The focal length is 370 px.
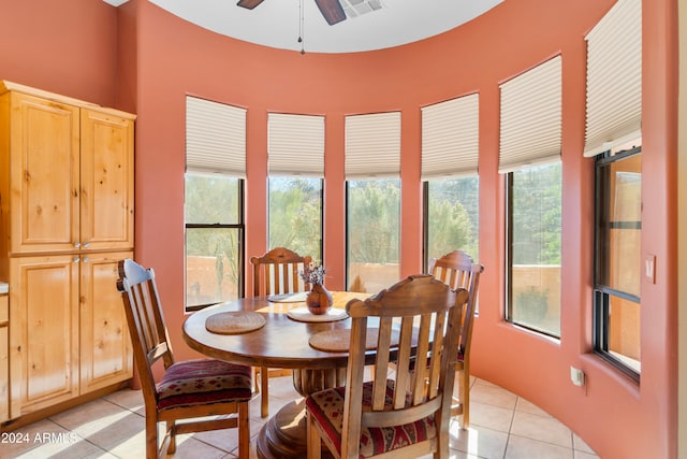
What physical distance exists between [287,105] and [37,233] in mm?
2319

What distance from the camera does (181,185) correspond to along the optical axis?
3.28m

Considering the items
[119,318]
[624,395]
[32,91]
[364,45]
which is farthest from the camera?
[364,45]

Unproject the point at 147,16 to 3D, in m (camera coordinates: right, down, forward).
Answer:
(-1.58, -1.72, 3.02)

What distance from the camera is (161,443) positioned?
2189 mm

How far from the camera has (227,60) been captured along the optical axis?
3.50 metres

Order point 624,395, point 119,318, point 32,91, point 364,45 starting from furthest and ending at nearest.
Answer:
1. point 364,45
2. point 119,318
3. point 32,91
4. point 624,395

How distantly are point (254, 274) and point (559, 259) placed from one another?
2.28m

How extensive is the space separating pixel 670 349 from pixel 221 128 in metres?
3.48

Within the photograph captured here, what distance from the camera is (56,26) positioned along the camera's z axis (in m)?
2.82

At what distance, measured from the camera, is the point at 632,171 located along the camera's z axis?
2021mm

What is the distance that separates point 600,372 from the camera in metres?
2.12

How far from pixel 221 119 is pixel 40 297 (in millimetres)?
1997

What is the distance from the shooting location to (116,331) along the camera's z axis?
2869 mm

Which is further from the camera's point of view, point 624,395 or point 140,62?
point 140,62

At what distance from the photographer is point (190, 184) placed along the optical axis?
3.39 m

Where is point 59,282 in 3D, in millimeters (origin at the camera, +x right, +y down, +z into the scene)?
(-1937, 359, 2547)

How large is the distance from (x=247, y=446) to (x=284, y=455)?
301 mm

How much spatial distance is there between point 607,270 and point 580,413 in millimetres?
899

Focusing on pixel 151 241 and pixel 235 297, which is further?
pixel 235 297

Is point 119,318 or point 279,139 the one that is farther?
point 279,139

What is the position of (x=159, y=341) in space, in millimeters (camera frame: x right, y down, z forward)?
(-1097, 665, 2225)

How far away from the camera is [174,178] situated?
322 cm
